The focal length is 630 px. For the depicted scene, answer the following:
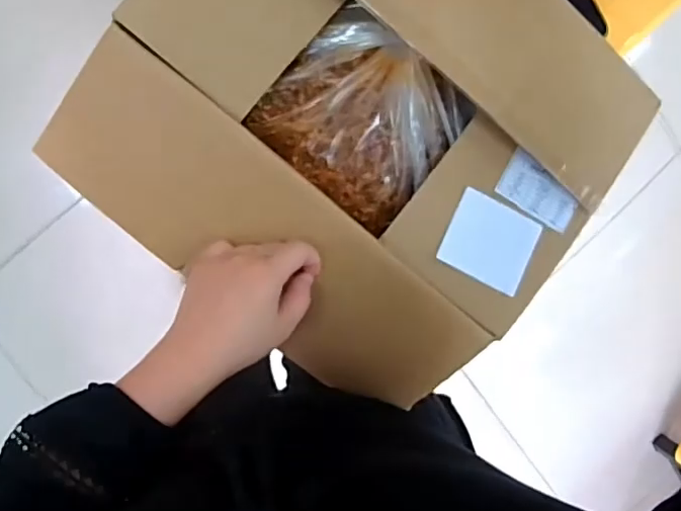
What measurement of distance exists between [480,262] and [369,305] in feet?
0.30

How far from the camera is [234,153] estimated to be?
440mm

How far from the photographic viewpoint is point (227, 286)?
40.6 cm

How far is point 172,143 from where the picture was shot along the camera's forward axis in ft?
1.42

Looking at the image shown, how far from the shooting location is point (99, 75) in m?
0.42

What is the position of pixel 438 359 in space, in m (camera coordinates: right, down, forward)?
(0.078, 0.082, 0.485)

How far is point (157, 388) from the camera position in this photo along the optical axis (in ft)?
1.26

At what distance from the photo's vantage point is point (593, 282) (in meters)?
1.40

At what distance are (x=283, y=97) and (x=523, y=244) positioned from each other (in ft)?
0.72

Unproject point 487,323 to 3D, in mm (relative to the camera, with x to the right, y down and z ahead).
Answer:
(114, 54, 475)

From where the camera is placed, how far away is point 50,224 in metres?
1.18

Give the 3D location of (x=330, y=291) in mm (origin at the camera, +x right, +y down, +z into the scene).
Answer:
(-8, 27, 473)

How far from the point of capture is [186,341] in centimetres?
39.9

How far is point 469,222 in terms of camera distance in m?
0.48
